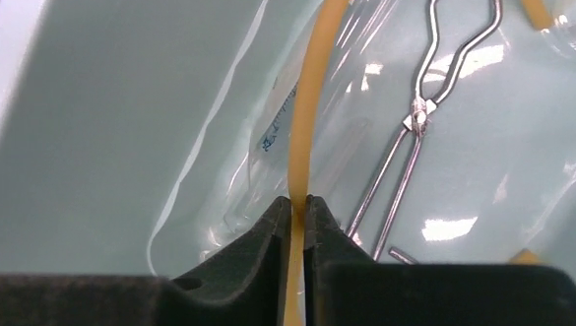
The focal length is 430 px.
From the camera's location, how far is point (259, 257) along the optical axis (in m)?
0.089

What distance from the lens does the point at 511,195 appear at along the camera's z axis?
0.686 ft

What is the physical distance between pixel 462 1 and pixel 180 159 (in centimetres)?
15.2

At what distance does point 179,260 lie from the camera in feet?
0.760

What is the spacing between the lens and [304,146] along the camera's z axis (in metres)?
0.136

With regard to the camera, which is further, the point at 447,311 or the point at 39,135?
the point at 39,135

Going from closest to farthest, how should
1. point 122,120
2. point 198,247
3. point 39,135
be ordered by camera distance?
point 39,135 → point 122,120 → point 198,247

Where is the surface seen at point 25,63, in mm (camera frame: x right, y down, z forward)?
(-56, -21, 94)

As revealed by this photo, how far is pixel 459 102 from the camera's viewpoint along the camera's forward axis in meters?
0.207

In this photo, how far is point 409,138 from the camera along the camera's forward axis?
0.216 m

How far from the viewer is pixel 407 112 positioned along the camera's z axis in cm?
21.4

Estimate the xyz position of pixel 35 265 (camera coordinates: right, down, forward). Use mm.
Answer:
(-79, 32, 139)

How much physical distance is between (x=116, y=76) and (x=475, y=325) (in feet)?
0.391

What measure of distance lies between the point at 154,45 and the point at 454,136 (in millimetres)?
149

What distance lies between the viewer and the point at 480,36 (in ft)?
0.652

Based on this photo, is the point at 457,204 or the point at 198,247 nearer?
the point at 457,204

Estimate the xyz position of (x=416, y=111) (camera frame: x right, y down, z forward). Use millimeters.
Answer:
(66, -26, 212)

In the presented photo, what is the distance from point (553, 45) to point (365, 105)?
9.4 cm

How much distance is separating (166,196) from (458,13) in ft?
0.537

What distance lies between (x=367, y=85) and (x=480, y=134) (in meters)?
0.062

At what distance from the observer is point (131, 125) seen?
0.474ft

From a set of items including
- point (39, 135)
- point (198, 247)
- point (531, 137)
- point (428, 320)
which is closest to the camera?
point (428, 320)

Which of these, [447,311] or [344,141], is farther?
[344,141]
